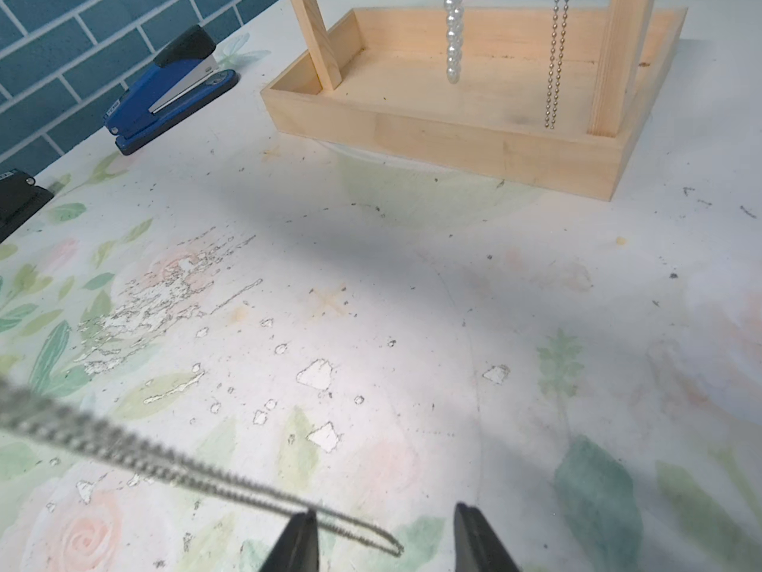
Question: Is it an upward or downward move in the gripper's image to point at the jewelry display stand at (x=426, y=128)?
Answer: up

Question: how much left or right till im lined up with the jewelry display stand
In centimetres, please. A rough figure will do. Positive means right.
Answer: 4

